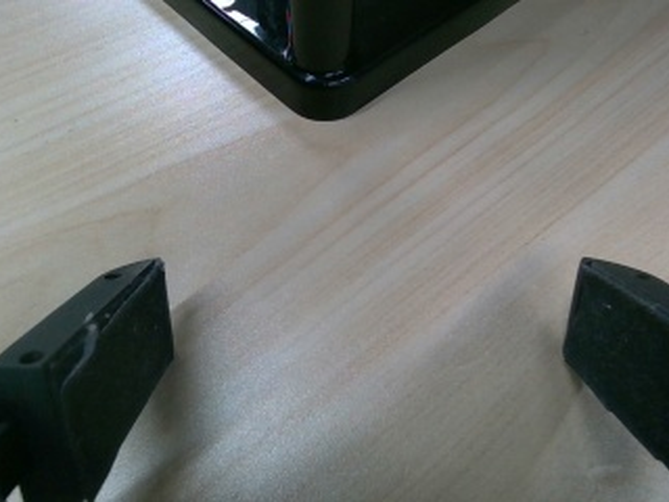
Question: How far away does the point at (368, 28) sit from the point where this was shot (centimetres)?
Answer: 13.0

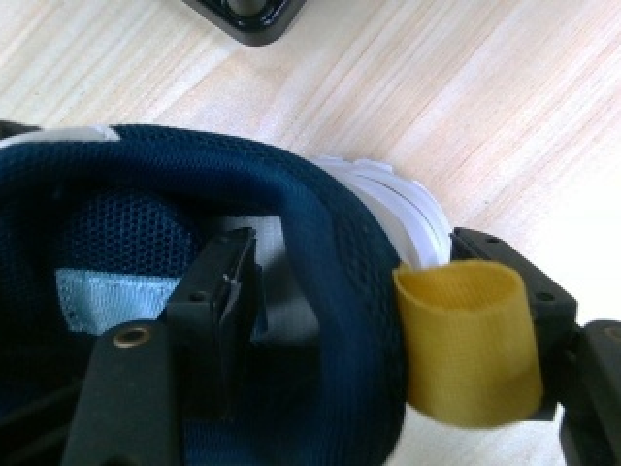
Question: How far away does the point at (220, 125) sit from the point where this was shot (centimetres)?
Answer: 16.2

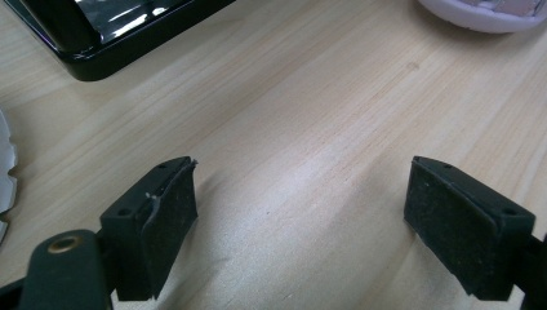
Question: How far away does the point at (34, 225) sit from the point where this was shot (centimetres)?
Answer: 10.1

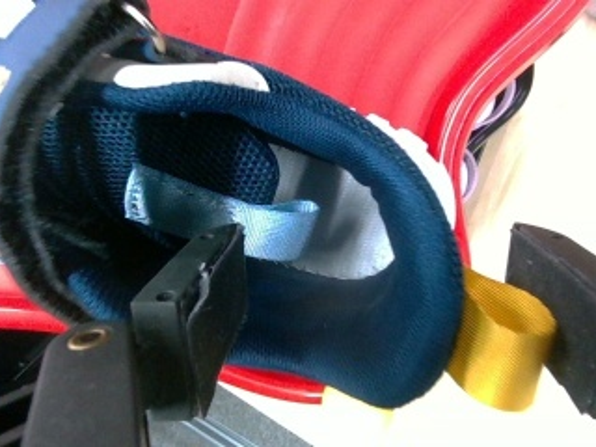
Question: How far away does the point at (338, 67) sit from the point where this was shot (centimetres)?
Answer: 17.0

